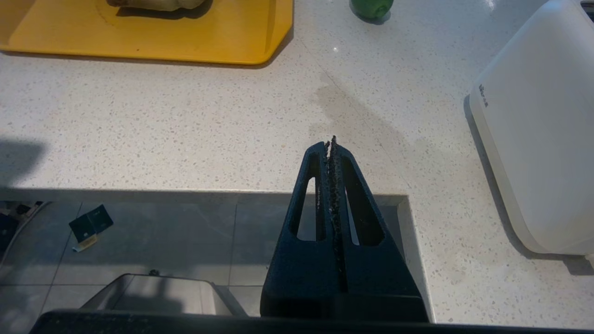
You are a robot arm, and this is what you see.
In this image, which is closer: the surface at (513,318) or the surface at (402,157)?
the surface at (513,318)
What's the difference between how far the surface at (337,61) is and how far the surface at (474,210) is from the camera?
10.1 centimetres
Give me the depth of the surface at (123,176).
32.9 centimetres
Depth reading at the surface at (252,115)?
38.3 centimetres
Range to the surface at (59,194)?
32.7 centimetres
If I drew a straight line from the surface at (402,157) to the surface at (59,194), how long would it be?
39.8 centimetres
